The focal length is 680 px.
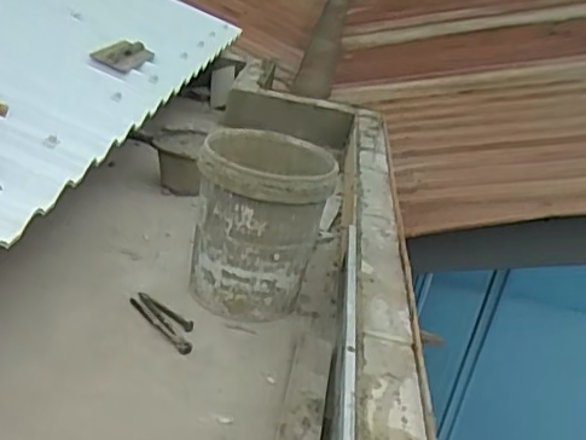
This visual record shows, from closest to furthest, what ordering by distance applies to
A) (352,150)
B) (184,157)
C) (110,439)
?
1. (110,439)
2. (184,157)
3. (352,150)

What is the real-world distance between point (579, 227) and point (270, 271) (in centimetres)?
171.9

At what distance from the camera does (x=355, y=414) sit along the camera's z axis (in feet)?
3.45

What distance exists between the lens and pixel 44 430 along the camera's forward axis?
1.14 meters

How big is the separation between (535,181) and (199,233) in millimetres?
1776

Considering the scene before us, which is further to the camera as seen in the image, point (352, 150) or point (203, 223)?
point (352, 150)

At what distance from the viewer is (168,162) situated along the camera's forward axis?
6.549ft

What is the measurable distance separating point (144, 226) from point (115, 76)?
548 millimetres

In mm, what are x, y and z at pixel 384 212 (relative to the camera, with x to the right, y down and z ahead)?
(238, -20, 1790)

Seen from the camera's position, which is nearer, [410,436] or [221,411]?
[410,436]

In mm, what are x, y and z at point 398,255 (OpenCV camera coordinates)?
(244, 83, 1605)

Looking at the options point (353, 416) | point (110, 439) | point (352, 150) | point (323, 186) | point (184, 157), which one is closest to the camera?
point (353, 416)

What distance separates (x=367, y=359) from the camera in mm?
1189

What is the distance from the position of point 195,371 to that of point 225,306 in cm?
20.1

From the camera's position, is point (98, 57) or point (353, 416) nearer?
point (353, 416)

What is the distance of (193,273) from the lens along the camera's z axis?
1552 millimetres

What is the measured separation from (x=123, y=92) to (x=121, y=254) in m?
0.54

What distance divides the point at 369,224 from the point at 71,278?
0.76m

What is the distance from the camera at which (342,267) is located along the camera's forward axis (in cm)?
174.4

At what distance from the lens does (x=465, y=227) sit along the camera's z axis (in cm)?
270.2

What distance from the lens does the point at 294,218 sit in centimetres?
141.1

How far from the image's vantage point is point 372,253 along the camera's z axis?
158.8 cm

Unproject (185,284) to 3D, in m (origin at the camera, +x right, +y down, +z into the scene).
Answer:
(-0.250, 0.150, 1.572)
